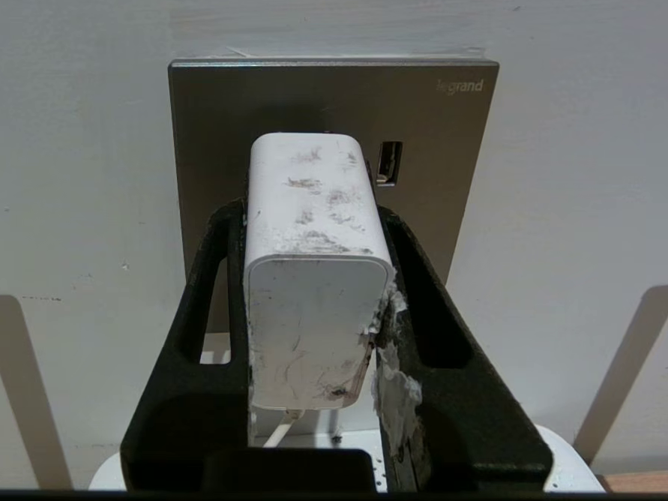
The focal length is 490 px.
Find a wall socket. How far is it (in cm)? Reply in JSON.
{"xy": [407, 104], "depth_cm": 12.1}
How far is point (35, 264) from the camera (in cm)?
15.5
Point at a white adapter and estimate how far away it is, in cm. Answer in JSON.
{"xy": [320, 273], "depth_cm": 8.5}
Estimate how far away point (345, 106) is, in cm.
12.1
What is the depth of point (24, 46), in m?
0.121
